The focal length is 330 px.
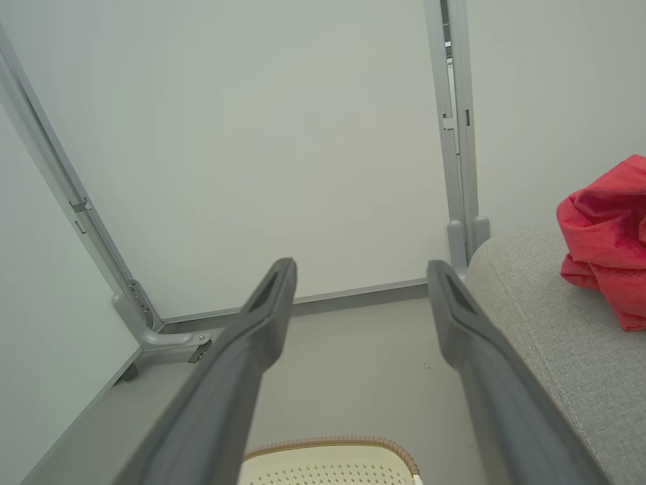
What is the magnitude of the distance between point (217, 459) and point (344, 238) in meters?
0.832

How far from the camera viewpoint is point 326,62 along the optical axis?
0.717 m

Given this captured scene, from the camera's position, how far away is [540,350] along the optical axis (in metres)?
0.298

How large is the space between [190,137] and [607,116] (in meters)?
0.968

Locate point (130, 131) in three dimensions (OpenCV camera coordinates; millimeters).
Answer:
(-476, -274, 842)

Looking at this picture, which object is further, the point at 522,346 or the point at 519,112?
the point at 519,112

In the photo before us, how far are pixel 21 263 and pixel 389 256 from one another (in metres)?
0.831

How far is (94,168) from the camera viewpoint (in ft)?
2.949

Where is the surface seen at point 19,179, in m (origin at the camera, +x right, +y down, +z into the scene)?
(-0.659, -0.137, 0.739)

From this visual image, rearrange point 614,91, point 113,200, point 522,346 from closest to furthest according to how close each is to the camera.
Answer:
point 522,346 → point 614,91 → point 113,200

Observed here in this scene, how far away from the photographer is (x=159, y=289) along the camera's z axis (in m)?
1.042

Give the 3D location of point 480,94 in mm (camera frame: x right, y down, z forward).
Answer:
(346, -325, 694)

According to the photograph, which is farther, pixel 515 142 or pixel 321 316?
pixel 321 316

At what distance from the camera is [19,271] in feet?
2.317

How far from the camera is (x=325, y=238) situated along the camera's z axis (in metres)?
0.893

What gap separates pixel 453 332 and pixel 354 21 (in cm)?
76.9

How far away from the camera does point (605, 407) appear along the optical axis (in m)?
0.225

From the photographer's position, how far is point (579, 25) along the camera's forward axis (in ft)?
1.997

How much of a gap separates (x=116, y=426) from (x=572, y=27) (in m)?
1.371

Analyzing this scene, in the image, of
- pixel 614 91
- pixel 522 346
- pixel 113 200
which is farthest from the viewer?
pixel 113 200

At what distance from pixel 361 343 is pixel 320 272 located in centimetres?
22.3

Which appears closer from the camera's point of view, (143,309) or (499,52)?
(499,52)

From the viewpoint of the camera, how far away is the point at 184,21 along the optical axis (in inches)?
28.42
